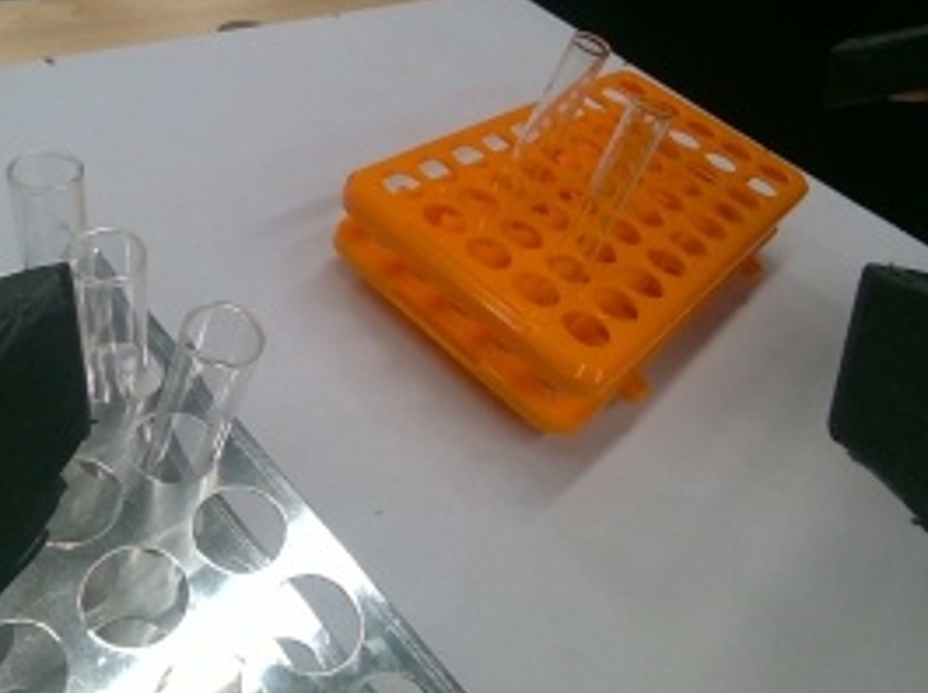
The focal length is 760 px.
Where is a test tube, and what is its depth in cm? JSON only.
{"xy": [47, 173], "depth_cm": 16.1}
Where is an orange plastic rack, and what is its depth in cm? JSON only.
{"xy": [544, 316], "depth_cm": 26.1}
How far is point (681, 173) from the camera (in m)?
0.365
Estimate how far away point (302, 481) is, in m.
0.246
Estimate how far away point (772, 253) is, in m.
0.430
